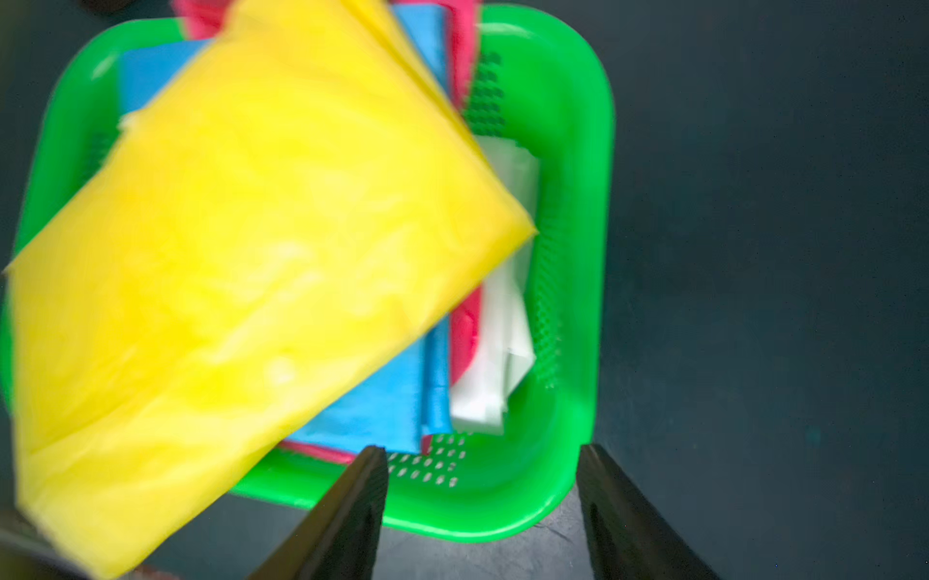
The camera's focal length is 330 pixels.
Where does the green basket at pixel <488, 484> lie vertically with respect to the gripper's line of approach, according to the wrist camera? Down by 0.067 meters
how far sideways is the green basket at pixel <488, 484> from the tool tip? Right by 0.004 meters
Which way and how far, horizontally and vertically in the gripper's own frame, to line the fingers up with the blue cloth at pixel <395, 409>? Left by 0.042 meters, then down by 0.035 meters
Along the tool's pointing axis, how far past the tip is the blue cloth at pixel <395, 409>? 0.056 meters
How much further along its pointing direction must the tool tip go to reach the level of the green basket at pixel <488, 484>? 0.042 meters
